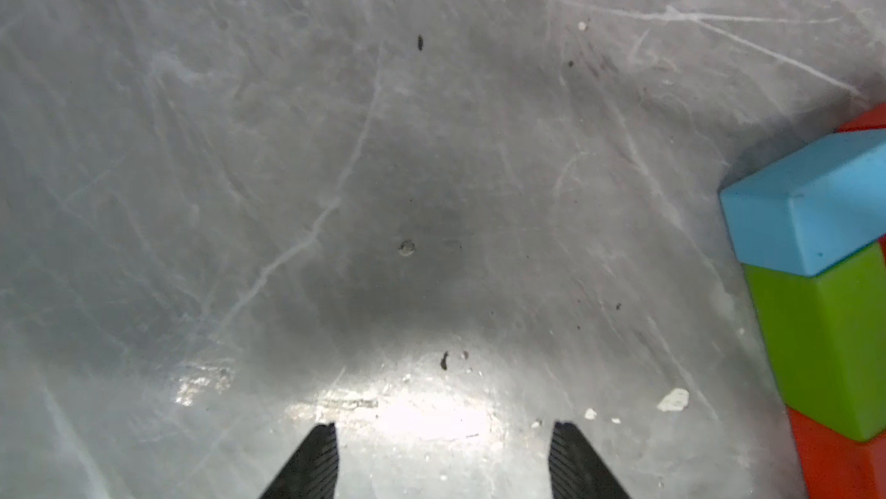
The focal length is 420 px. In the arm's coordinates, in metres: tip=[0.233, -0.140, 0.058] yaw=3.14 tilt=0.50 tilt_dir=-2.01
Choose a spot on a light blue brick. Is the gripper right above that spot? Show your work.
Light blue brick: pixel (829, 198)
Going straight down, the gripper lands at: (425, 358)
Offset right in the image ≈ 0.130 m
Offset up in the image ≈ 0.050 m
Image right, in the arm's axes = (cos(yaw), sin(yaw)) = (cos(3.14), sin(3.14)) = (-1.000, 0.002)
Image up, in the arm's axes = (-sin(yaw), cos(yaw)) = (-0.002, -1.000)
Move = offset right · image right + offset up · image up = 0.130 · (-1.000, 0.002) + 0.050 · (-0.002, -1.000) = (-0.130, -0.050) m
Target = tip + move = (0.233, -0.140) + (-0.130, -0.050) = (0.103, -0.190) m
Length of the move = √((-0.130)² + (-0.050)²) = 0.139 m
Lined up (within 0.02 m)? 0.139 ≥ 0.02, so no
